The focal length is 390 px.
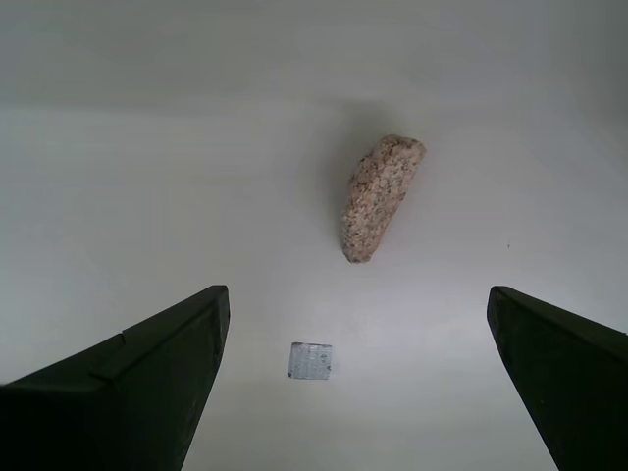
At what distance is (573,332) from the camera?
7.5cm

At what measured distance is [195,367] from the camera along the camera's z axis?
8.5cm

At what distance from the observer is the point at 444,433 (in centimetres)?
25.4

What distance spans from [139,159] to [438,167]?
153mm

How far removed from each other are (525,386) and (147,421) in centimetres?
8.1

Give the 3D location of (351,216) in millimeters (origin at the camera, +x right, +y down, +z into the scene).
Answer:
(13, -11, 173)

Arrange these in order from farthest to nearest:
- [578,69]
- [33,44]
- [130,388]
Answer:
[578,69] > [33,44] > [130,388]

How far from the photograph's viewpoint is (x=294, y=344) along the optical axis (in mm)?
225

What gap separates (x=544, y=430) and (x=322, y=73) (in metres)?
0.168

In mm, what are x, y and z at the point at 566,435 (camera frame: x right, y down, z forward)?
(49, 39, 77)

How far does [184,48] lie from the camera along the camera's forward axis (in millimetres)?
179

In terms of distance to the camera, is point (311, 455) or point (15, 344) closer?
point (15, 344)

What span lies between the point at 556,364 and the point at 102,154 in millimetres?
202

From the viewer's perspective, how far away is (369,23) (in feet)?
0.603

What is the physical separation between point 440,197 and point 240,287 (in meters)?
0.120

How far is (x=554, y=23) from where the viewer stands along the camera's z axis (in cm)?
19.2

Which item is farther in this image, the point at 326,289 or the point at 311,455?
the point at 311,455

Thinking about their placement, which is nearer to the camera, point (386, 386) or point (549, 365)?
point (549, 365)

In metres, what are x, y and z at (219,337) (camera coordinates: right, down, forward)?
(-0.026, 0.025, 0.097)

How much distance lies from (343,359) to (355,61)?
16.5 centimetres

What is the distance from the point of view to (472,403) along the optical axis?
250 mm

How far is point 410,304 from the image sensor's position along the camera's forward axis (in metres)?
0.226

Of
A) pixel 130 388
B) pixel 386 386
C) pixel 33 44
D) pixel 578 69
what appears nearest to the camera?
pixel 130 388
